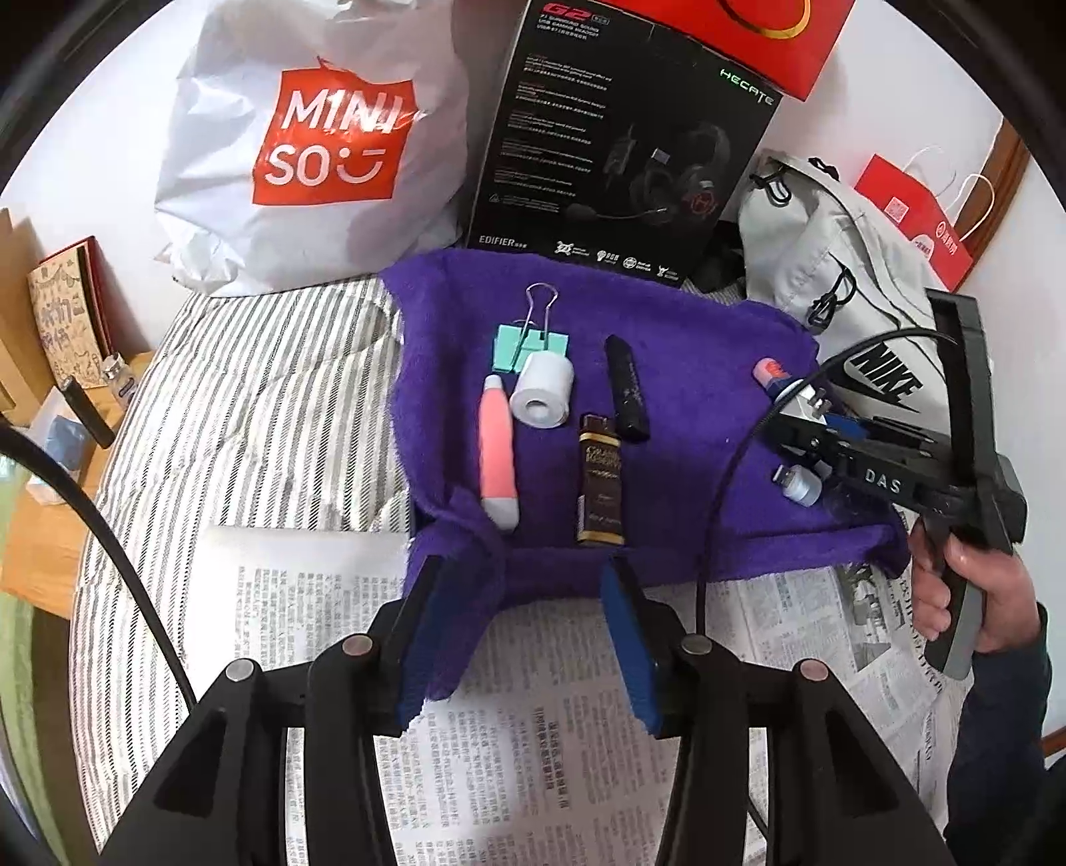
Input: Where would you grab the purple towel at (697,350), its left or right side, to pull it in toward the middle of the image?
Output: Left.
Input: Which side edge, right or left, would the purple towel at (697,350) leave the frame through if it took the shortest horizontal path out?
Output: Right.
